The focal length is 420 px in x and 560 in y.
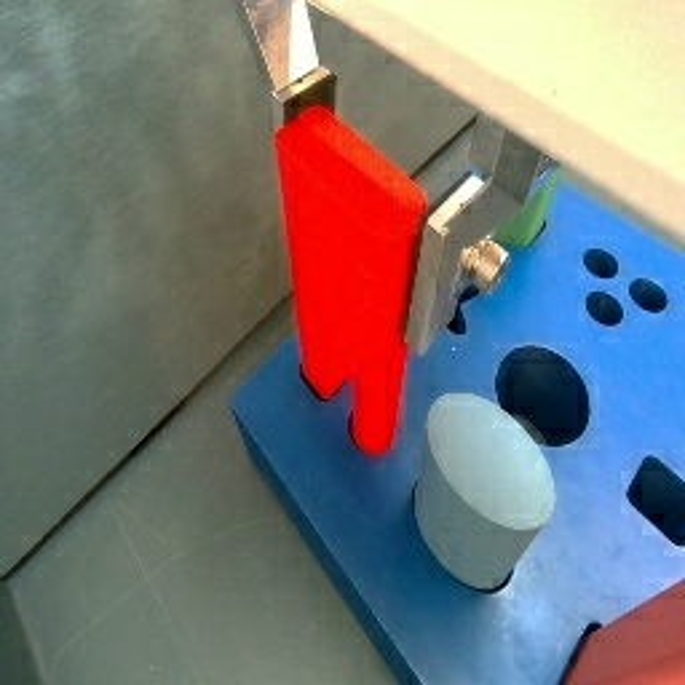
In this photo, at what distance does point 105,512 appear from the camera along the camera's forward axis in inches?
9.30

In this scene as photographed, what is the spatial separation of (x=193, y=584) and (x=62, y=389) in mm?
109

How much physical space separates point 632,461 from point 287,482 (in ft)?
0.497

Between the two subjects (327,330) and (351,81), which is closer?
(327,330)

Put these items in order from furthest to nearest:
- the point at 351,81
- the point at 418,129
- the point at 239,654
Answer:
the point at 418,129, the point at 351,81, the point at 239,654

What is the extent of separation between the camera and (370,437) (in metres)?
0.177

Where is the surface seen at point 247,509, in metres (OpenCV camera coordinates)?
(-0.048, 0.068, 0.232)

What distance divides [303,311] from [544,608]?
0.408ft

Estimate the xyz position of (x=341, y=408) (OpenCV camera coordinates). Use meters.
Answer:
(0.003, 0.023, 0.202)

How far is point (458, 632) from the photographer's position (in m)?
0.155

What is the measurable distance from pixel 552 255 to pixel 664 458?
9.9 cm

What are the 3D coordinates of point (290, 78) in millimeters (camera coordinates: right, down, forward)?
(-13, -61, 128)

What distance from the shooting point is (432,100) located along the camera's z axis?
362 mm

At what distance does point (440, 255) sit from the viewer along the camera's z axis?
102mm

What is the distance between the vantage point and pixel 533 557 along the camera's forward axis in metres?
0.166

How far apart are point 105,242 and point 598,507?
0.883 feet

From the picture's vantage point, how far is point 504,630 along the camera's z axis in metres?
0.155

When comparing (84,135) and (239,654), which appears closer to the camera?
(239,654)

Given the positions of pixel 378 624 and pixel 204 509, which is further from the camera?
pixel 204 509

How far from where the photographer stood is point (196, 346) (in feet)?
0.873

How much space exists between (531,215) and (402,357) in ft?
0.460

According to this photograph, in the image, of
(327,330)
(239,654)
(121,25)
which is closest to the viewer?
(327,330)

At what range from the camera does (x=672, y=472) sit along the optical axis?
0.178m
